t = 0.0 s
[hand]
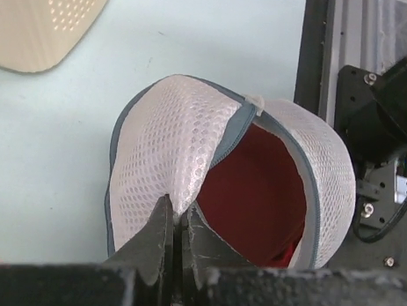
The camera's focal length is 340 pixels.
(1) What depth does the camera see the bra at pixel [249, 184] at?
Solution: Estimated at 19.7 cm.
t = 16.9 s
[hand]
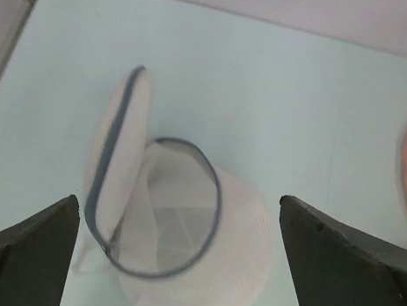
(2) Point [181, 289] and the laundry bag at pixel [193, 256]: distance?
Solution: Estimated: 3.7 cm.
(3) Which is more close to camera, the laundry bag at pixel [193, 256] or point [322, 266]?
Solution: Point [322, 266] is closer.
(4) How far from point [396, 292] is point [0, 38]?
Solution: Around 54.7 cm, point to point.
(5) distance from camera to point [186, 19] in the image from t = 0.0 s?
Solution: Roughly 43.2 cm from the viewpoint.
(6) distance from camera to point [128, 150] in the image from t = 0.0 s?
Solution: It's 17.3 cm away.
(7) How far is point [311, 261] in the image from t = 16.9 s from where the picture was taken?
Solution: Maybe 11.5 cm.
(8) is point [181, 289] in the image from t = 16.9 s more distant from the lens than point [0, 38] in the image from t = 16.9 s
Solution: no
